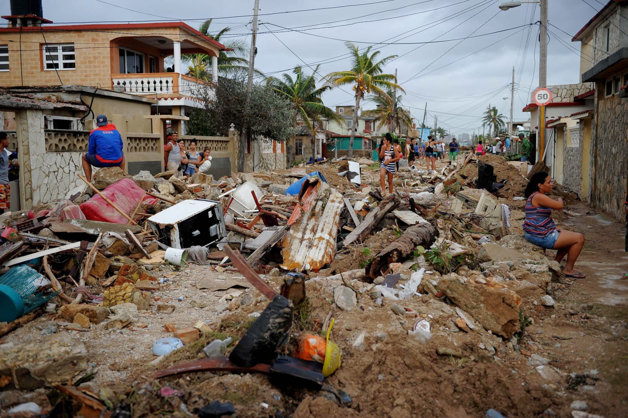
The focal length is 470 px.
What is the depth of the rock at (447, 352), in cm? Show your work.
Opposite edges: (436, 350), (461, 353)
True span ~ 21.3 cm
Apparent span = sqrt((461 - 436)**2 + (353 - 350)**2) = 25 px
Depth = focal length * true span / apparent span = 470 * 21.3 / 25 = 400.4 cm
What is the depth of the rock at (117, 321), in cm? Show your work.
Opposite edges: (106, 328), (130, 315)
True span ~ 29.0 cm
Apparent span = sqrt((130 - 106)**2 + (328 - 315)**2) = 27 px
Depth = focal length * true span / apparent span = 470 * 29.0 / 27 = 504.8 cm
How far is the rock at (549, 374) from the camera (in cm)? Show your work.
Opposite edges: (537, 366), (559, 380)
True span ~ 21.1 cm
Apparent span = sqrt((559 - 537)**2 + (380 - 366)**2) = 26 px
Depth = focal length * true span / apparent span = 470 * 21.1 / 26 = 381.4 cm
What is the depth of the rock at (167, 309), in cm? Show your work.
Opposite edges: (156, 307), (175, 308)
True span ~ 22.6 cm
Apparent span = sqrt((175 - 156)**2 + (308 - 307)**2) = 19 px
Depth = focal length * true span / apparent span = 470 * 22.6 / 19 = 559.1 cm
